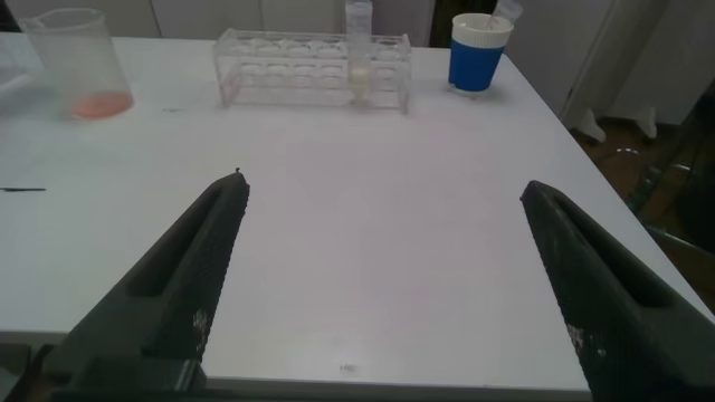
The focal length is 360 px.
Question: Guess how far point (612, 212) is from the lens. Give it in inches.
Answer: Maybe 13.2 in.

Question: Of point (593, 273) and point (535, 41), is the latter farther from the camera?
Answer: Yes.

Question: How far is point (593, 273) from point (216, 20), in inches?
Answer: roughly 58.5 in

